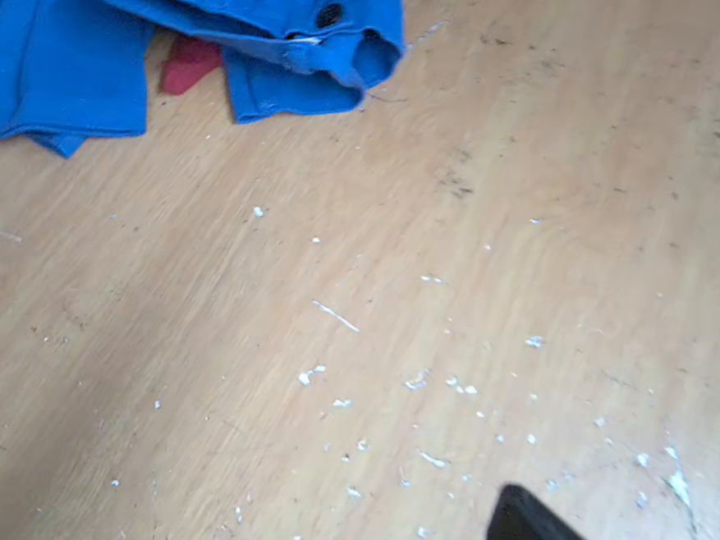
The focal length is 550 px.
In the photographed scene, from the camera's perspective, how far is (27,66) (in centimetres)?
36.7

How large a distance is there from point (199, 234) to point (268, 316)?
73 mm

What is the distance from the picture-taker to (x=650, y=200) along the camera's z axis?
414 millimetres

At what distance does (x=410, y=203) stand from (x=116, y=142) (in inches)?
8.71

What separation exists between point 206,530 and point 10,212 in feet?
0.815

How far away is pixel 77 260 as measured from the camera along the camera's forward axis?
35.4 cm

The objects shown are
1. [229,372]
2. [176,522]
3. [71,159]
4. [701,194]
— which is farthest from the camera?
[701,194]

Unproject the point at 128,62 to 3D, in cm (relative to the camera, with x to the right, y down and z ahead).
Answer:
(-18.1, -15.4, 39.7)

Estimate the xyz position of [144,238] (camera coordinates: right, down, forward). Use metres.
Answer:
(-0.150, -0.019, 0.366)

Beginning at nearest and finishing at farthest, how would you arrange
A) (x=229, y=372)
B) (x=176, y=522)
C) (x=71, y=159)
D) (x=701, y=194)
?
(x=176, y=522)
(x=229, y=372)
(x=71, y=159)
(x=701, y=194)

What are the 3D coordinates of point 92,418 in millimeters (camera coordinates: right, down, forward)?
(-163, 87, 321)

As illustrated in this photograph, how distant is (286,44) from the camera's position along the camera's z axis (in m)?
0.360

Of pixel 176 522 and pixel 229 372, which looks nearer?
pixel 176 522

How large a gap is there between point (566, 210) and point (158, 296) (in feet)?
0.884

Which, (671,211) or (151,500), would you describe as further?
(671,211)

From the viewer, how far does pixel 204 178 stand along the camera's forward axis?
0.388 m

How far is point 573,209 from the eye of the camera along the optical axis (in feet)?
1.334

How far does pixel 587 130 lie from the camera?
0.431 meters

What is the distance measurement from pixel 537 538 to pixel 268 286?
11.15 inches

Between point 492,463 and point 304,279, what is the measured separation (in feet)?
0.452

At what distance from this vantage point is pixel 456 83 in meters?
0.438

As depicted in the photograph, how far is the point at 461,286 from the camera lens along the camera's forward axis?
1.244ft

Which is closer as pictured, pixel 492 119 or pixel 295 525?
pixel 295 525
